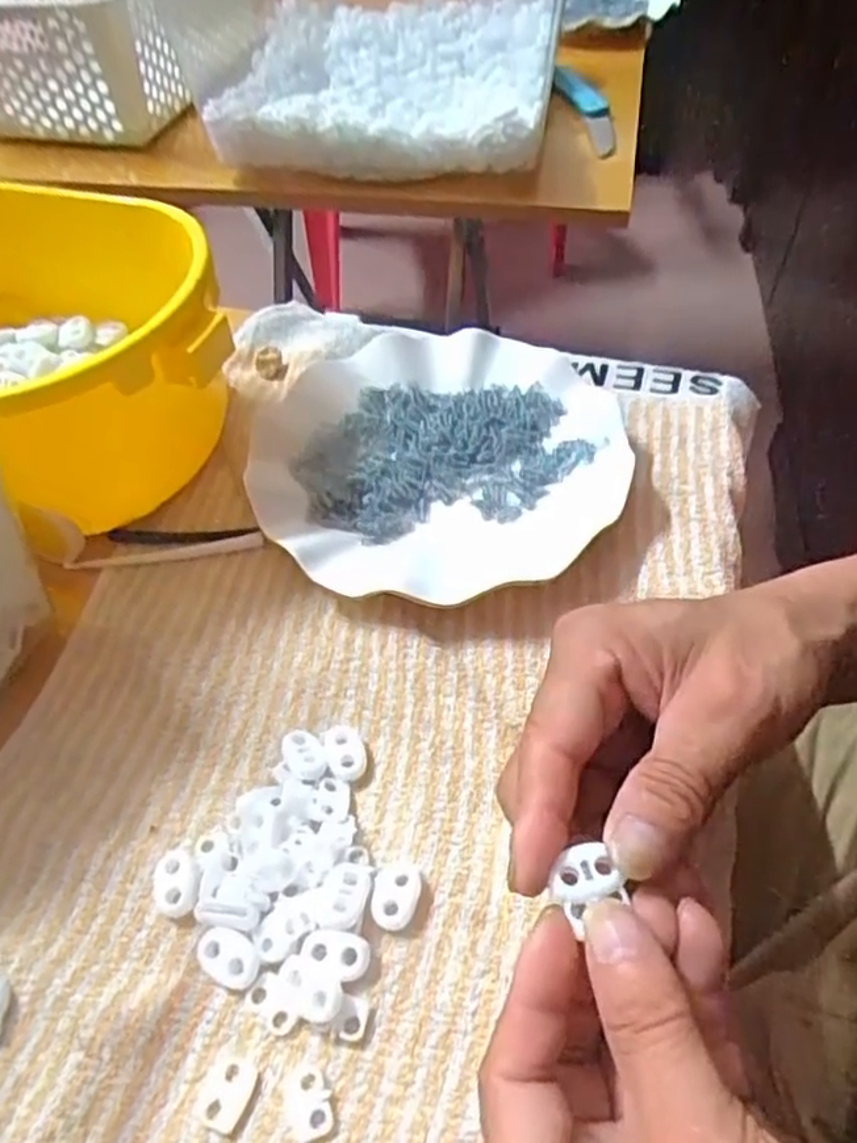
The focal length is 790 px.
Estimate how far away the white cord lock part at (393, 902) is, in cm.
27.4
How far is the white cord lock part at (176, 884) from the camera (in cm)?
28.0
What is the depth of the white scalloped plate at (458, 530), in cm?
40.5
